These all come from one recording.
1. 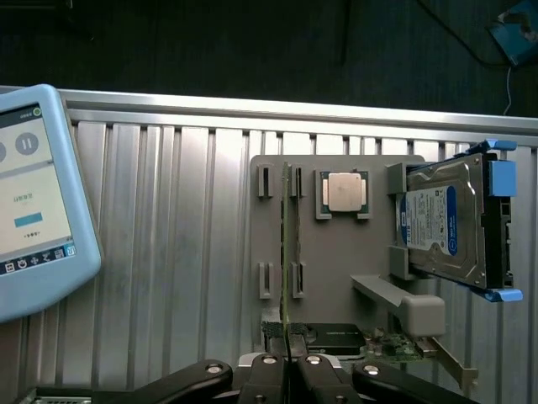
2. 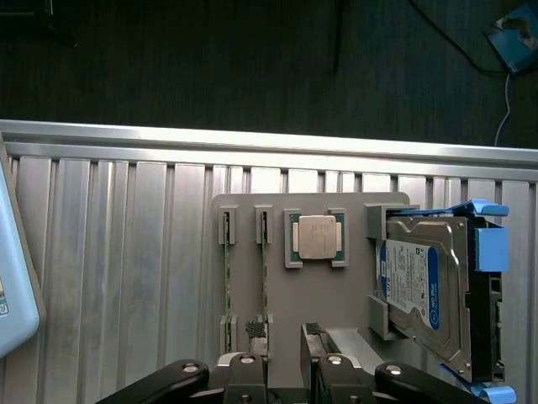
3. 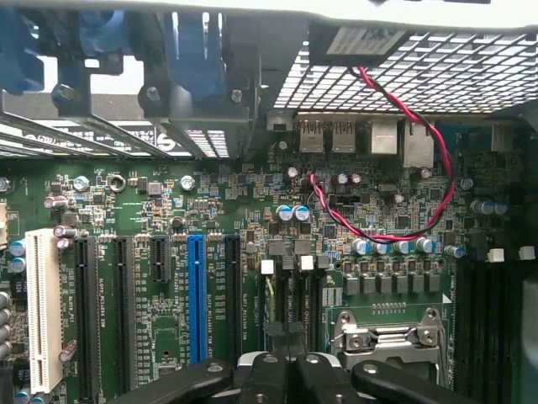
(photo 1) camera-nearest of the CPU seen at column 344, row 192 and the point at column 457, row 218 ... The point at column 457, row 218.
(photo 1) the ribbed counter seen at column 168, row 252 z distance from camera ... 0.381 m.
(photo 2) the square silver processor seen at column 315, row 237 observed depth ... 0.330 m.
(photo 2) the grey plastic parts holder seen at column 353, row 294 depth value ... 0.344 m.
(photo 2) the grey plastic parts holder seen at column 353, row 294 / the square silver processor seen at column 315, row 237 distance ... 0.076 m.
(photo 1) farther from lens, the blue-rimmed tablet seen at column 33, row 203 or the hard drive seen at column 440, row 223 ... The blue-rimmed tablet.
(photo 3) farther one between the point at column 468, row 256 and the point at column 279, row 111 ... The point at column 468, row 256.
